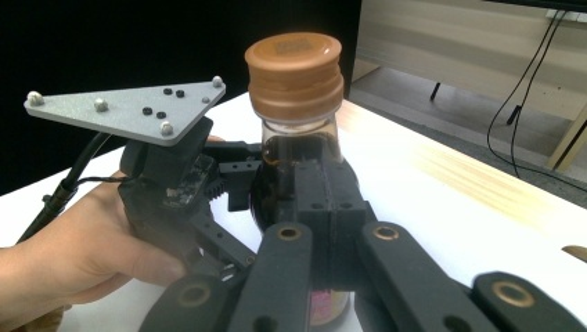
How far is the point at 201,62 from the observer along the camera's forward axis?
0.924 metres

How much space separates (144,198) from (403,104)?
5.741ft

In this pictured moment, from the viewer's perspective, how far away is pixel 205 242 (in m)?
0.166

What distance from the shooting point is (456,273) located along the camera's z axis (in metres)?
0.290

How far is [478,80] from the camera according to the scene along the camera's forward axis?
4.208 ft

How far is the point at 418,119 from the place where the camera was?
1.584 metres

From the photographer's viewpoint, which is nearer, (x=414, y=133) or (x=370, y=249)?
(x=370, y=249)

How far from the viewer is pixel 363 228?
73 millimetres

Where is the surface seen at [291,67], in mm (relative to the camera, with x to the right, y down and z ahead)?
(0, -36, 109)

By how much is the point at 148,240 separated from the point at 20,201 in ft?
1.229

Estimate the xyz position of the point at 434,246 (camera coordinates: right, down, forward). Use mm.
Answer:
(148, 84, 313)

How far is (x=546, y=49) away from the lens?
107.0cm

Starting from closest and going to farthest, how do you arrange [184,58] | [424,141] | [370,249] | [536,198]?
1. [370,249]
2. [536,198]
3. [424,141]
4. [184,58]

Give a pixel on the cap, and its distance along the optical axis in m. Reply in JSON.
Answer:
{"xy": [294, 65], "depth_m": 0.109}

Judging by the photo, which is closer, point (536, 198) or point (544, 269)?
point (544, 269)

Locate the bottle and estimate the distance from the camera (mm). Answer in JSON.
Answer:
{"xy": [298, 130], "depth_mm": 113}

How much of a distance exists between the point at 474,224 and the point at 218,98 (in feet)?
1.014

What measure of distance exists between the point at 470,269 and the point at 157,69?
86.7 centimetres

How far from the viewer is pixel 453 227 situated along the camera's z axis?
0.329 meters
